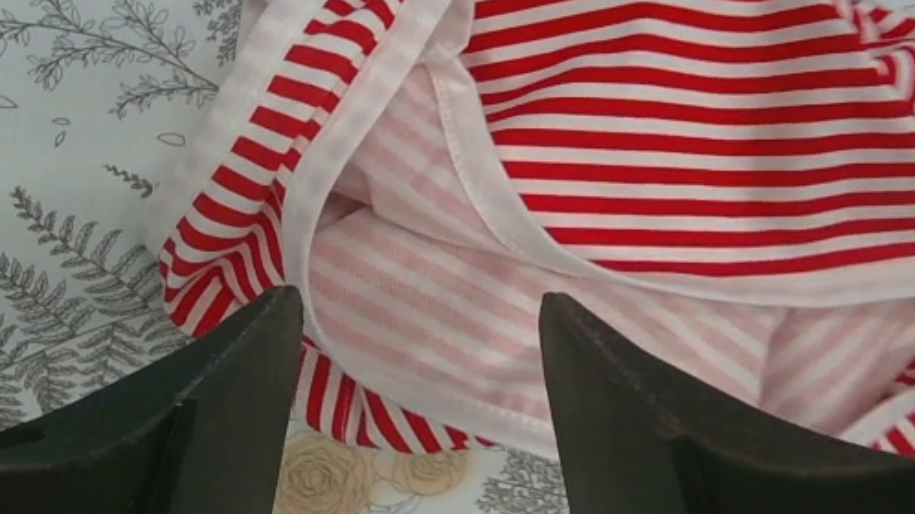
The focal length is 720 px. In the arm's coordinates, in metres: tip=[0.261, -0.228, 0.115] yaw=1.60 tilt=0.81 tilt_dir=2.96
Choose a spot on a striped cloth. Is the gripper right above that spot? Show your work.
Striped cloth: at (656, 127)
Spot straight below the gripper: (374, 263)
Gap right in the picture ≈ 0.079 m
Gap up in the picture ≈ 0.040 m
Picture right, in the arm's axes = (cos(yaw), sin(yaw)) = (cos(1.60), sin(1.60)) = (-0.029, 1.000)
Picture up, in the arm's axes = (-sin(yaw), cos(yaw)) = (-1.000, -0.029)
Move = gap right * picture right + gap up * picture up = 0.079 * (-0.029, 1.000) + 0.040 * (-1.000, -0.029) = (-0.042, 0.078) m
Goal = tip + move = (0.261, -0.228) + (-0.042, 0.078) = (0.219, -0.150) m
Distance to move = sqrt((-0.042)^2 + 0.078^2) = 0.089 m
Lined up (within 0.02 m)? 0.089 >= 0.02, so no
